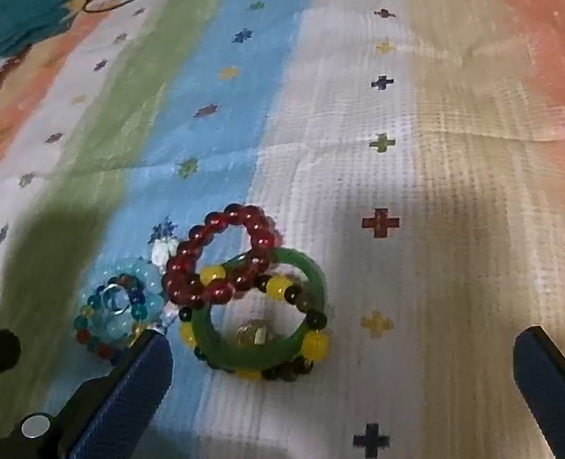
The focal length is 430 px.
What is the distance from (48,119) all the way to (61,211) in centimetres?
16.9

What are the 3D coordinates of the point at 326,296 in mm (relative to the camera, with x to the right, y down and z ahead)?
(22, 34, 217)

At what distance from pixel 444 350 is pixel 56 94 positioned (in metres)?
0.50

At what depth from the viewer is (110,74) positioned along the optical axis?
439 millimetres

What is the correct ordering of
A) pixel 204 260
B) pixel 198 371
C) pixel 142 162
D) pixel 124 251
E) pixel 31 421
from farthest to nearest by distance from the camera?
pixel 142 162 → pixel 124 251 → pixel 204 260 → pixel 198 371 → pixel 31 421

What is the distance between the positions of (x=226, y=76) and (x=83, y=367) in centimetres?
26.1

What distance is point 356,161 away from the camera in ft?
0.85

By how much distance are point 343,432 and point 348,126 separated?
0.19 meters

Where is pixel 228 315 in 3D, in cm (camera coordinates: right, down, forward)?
(-3.0, 4.7, 23.1)

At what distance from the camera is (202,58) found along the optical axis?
39.5cm

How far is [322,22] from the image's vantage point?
372mm

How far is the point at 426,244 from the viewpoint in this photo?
216mm

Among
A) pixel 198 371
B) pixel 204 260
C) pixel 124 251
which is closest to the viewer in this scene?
pixel 198 371

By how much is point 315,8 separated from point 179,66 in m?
0.15

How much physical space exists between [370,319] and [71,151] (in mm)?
322

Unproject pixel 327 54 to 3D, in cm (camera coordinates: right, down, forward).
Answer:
(3.4, -14.6, 33.7)

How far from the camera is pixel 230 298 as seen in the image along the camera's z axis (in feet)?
0.70

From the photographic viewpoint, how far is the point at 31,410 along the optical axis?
0.23 m

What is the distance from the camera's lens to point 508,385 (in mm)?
164

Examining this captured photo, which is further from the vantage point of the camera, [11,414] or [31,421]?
[11,414]

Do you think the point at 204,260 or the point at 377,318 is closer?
the point at 377,318

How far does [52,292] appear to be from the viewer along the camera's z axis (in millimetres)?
281

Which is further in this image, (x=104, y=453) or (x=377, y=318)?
(x=377, y=318)
